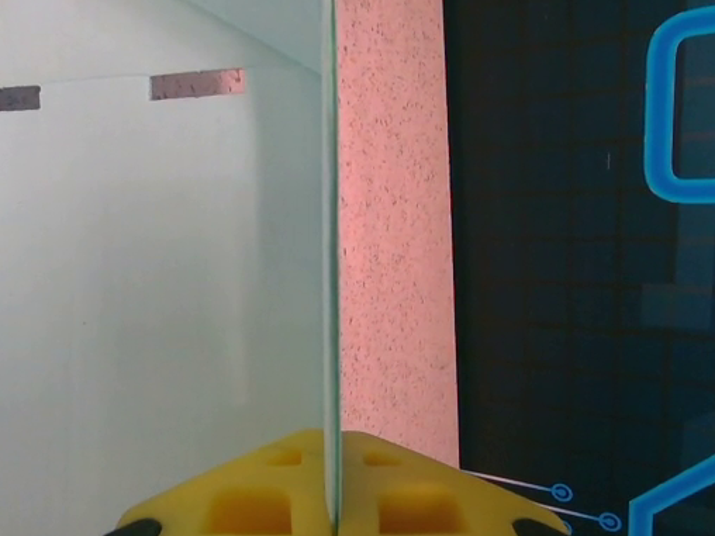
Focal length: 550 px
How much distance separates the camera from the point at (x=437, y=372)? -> Depth: 17.9 in.
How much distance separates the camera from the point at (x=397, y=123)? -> Depth: 14.2 in.
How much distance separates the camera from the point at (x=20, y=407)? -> Depth: 6.3 in.
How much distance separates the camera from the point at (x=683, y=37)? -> Depth: 15.5 in.
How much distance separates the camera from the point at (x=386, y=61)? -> Depth: 13.6 in.
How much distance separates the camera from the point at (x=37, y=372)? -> Depth: 6.3 in.
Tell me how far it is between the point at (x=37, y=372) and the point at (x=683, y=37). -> Approximately 17.5 in.
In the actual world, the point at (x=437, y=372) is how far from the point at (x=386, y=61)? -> 9.7 in
